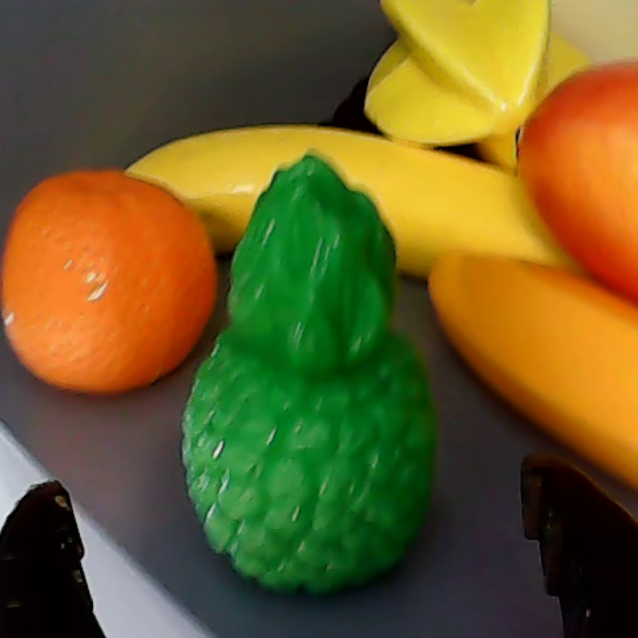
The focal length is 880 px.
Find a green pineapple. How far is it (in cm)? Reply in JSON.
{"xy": [310, 427], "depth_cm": 12.0}
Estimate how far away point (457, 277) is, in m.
0.200
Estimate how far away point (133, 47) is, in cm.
24.5
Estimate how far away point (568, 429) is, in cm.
16.7
